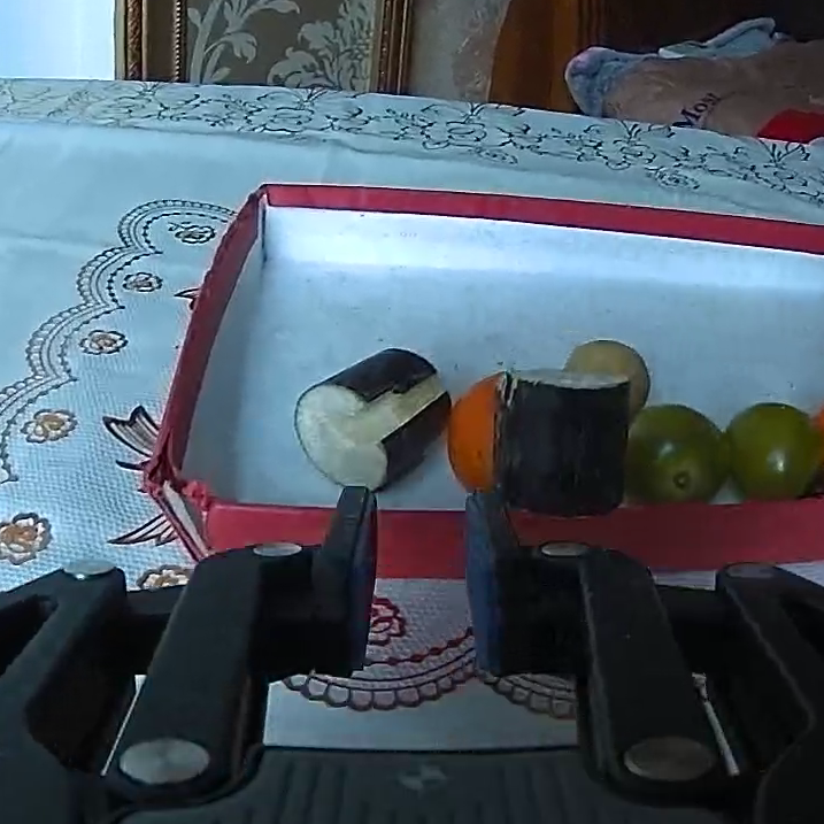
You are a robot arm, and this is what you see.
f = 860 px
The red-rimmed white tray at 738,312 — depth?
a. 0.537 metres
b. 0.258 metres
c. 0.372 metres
c.
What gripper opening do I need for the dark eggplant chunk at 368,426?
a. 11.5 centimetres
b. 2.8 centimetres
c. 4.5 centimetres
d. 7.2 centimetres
c.
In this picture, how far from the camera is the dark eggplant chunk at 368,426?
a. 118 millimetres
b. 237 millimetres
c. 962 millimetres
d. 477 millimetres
b.
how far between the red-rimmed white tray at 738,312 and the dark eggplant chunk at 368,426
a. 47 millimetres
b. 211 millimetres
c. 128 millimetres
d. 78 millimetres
b.
